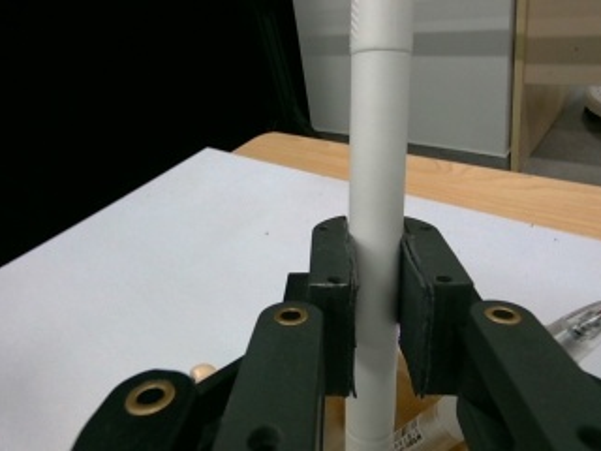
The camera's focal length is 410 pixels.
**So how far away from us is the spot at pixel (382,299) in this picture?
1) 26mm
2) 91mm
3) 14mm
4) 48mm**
2)

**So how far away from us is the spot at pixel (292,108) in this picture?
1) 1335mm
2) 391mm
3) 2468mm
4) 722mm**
1)

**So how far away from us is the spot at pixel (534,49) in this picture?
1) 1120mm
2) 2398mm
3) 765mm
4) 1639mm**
1)

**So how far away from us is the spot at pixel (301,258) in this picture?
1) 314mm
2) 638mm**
1)

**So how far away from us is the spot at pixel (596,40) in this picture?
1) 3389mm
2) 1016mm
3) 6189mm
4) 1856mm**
2)

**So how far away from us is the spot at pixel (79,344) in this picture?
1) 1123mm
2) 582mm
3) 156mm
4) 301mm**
4)

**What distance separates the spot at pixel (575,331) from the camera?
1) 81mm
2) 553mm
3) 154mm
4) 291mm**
1)

